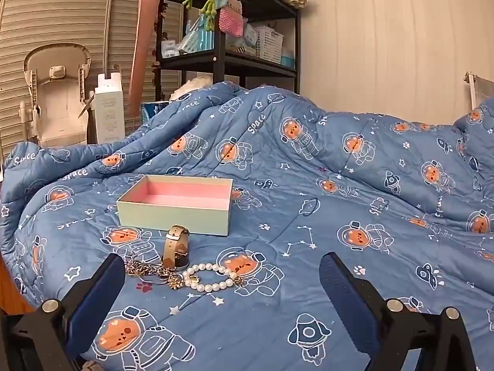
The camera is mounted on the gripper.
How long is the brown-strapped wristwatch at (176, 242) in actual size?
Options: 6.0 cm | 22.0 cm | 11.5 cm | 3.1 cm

6.0 cm

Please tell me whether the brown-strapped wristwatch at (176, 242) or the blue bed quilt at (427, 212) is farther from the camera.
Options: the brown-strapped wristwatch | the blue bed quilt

the blue bed quilt

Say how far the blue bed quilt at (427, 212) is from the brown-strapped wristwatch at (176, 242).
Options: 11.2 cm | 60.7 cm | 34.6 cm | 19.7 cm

60.7 cm

